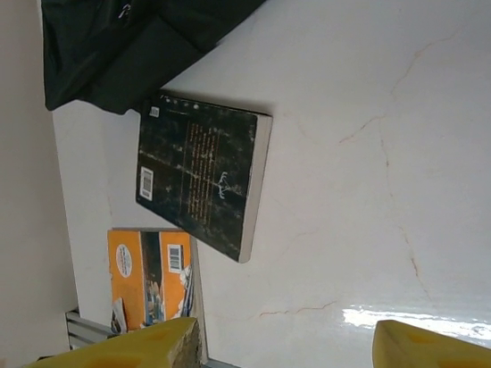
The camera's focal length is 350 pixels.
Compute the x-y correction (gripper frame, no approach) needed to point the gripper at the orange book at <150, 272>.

To center the orange book at <150, 272> on the tool axis, the gripper moves 182 mm left and 216 mm down.

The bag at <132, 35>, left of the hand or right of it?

left

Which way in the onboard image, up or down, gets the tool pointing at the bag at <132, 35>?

Shift up, then it points at the bag at <132, 35>.

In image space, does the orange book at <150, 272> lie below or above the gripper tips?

In the frame, the orange book at <150, 272> is above the gripper tips.

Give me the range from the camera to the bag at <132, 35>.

Its depth is about 301 mm.

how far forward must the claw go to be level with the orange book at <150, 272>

311 mm in the pointing direction.

